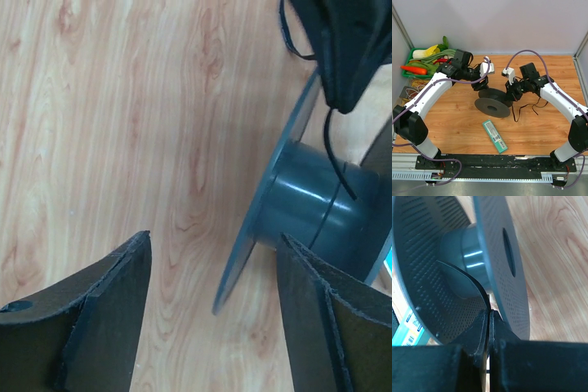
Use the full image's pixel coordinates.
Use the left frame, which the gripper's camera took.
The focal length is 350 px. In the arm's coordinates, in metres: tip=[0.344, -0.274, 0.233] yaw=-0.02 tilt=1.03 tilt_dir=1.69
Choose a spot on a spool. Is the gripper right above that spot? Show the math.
Spool: at (305, 205)
Spot straight below the gripper: (262, 242)
Gap right in the picture ≈ 0.040 m
Gap up in the picture ≈ 0.022 m
Picture right, in the arm's axes = (cos(yaw), sin(yaw)) = (cos(-0.02), sin(-0.02)) = (1.000, -0.020)
Picture up, in the arm's axes = (-sin(yaw), cos(yaw)) = (0.020, 1.000)
Move = gap right × picture right + gap up × picture up = 0.040 × (1.000, -0.020) + 0.022 × (0.020, 1.000) = (0.040, 0.021) m
Target = tip + move = (0.344, -0.274) + (0.040, 0.021) = (0.384, -0.253) m
Length of the move = √(0.040² + 0.021²) = 0.045 m
Lined up (within 0.02 m)? 0.045 ≥ 0.02, so no
